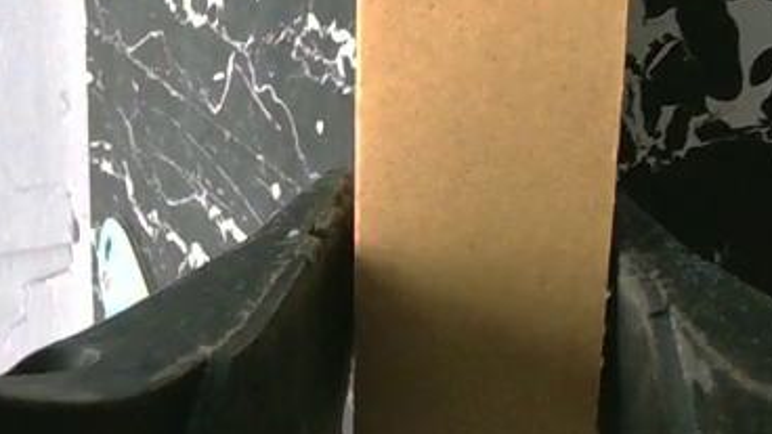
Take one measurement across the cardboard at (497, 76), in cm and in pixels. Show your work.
Physical size ≈ 3.1 cm
Endpoints: (360, 74), (620, 79)
Size in pixels = √((620 − 360)² + (79 − 74)²) = 260 px
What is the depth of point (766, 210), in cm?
18.0
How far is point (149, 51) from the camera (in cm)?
45.4
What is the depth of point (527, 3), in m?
0.11
